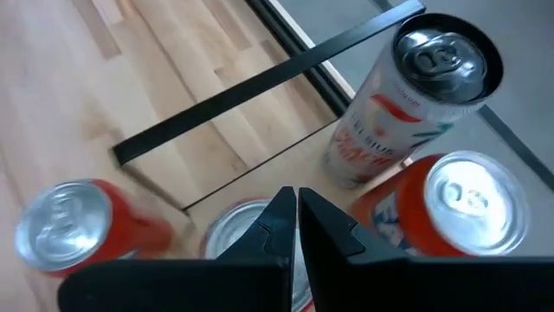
- Which direction, left or right, must x grow across the image so that the red can near column 83, row 228 gets a smaller x than the tall white can near column 435, row 74?
- Right.
- If this photo were flipped vertically, top to bottom, would the red can near column 83, row 228 be on the right or left side of the tall white can near column 435, row 74?
- Left.
